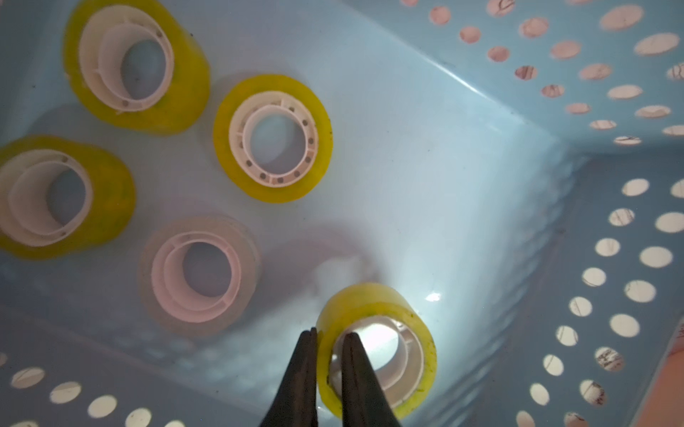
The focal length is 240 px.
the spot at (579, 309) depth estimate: 0.12 m.
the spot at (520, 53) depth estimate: 0.09 m.
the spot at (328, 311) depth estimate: 0.09 m.
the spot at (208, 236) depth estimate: 0.10 m.
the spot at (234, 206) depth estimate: 0.11 m.
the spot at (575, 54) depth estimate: 0.08 m.
